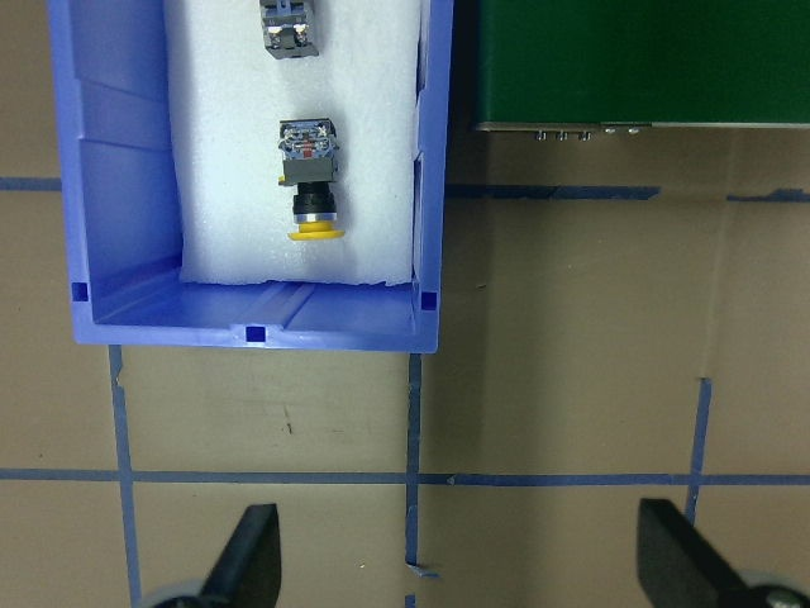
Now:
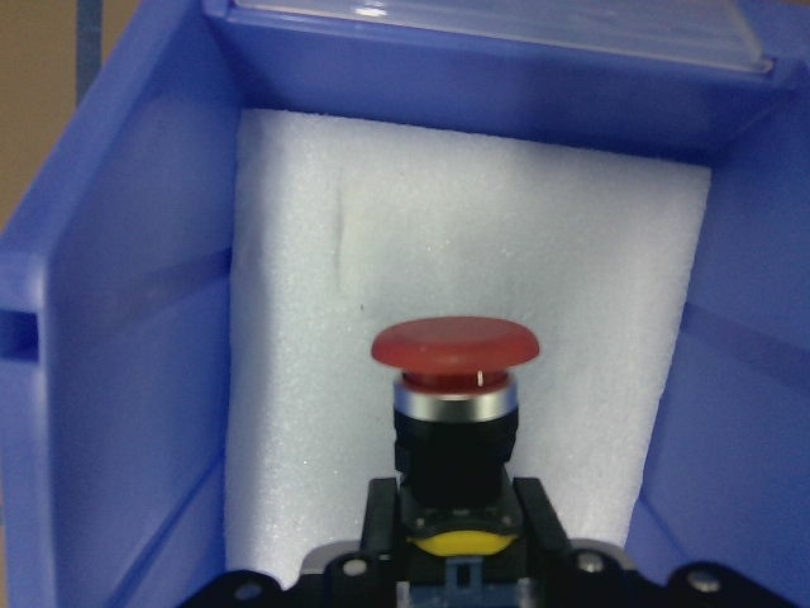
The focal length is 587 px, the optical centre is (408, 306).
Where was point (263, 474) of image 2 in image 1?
[192, 110]
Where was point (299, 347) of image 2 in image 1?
[204, 26]
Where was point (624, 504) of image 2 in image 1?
[407, 114]
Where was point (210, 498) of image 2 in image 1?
[160, 118]
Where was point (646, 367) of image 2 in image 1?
[406, 22]
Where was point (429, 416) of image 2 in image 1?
out of view
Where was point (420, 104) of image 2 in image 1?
out of view
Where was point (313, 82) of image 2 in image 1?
out of view
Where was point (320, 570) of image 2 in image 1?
on the gripper
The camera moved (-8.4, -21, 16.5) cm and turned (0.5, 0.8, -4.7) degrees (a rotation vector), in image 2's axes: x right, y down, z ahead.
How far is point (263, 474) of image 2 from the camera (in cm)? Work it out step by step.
Same point in image 1: (192, 110)
Lens distortion: small
Corrected for the turn = (192, 110) rotated by (-0.5, -0.8, 4.7) degrees = (200, 97)
Parallax in y = 97 - 474 = -377 px
Pixels from centre = 97 - 306 = -209 px
Depth = (focal length * move down - pixels from centre * move ahead) / parallax = (587 * (-21) - (-209) * 16.5) / (-377) = (-12327 - (-3448.5)) / (-377) = -8878.5 / (-377) = 23.6 cm
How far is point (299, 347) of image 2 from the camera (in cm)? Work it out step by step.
Same point in image 1: (204, 26)
Lens distortion: small
Corrected for the turn = (204, 26) rotated by (-0.5, -0.8, 4.7) degrees = (219, 15)
Parallax in y = 15 - 347 = -332 px
Pixels from centre = 15 - 306 = -291 px
Depth = (focal length * move down - pixels from centre * move ahead) / parallax = (587 * (-21) - (-291) * 16.5) / (-332) = (-12327 - (-4801.5)) / (-332) = -7525.5 / (-332) = 22.7 cm
